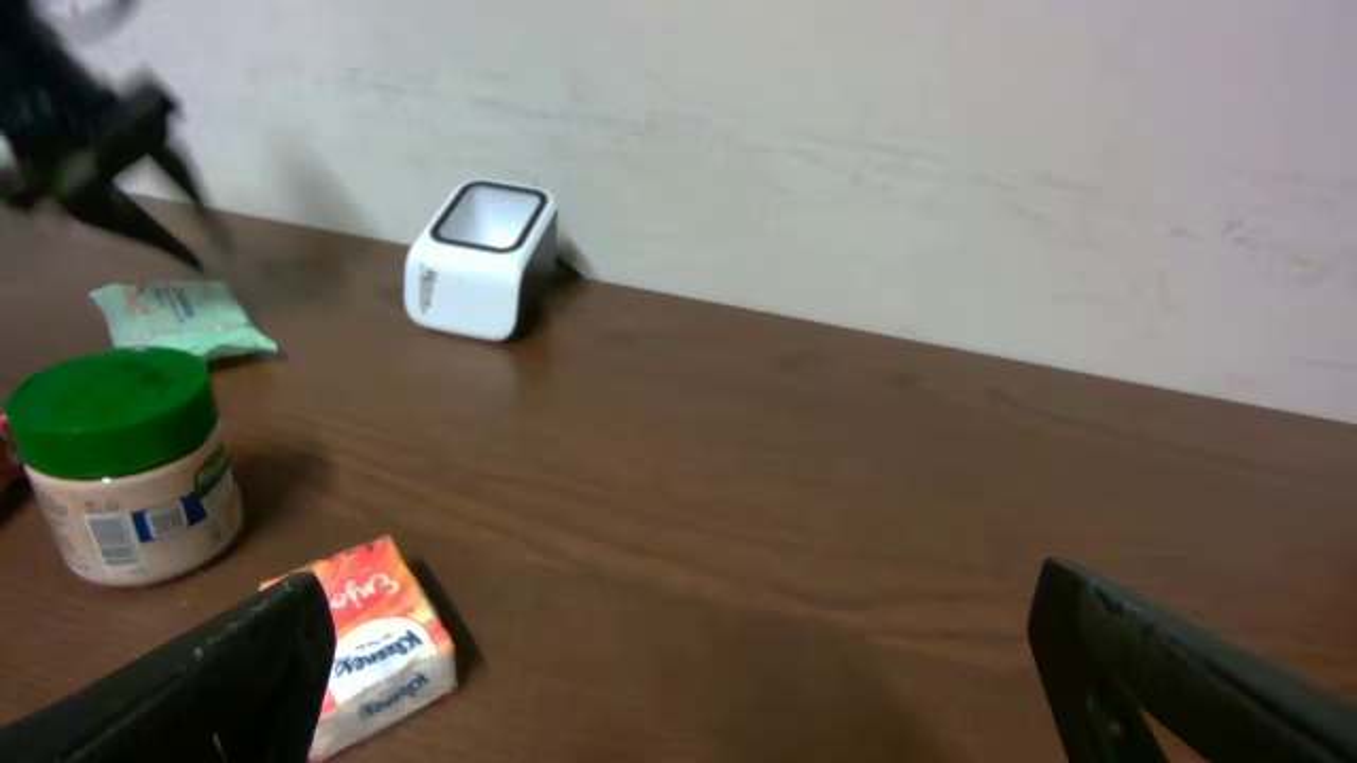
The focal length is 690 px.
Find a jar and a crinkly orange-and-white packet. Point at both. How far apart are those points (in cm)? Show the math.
Jar: at (115, 424), depth: about 25.0 cm
Crinkly orange-and-white packet: at (393, 675), depth: about 23.5 cm
Offset across the image: about 13.8 cm
Depth offset = 25.0 - 23.5 = 1.5 cm
Total distance = sqrt(offset across the image^2 + depth offset^2) = sqrt(13.8^2 + 1.5^2) = 13.9 cm
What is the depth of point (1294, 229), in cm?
50.6
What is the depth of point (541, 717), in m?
0.258
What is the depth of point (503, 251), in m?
0.491
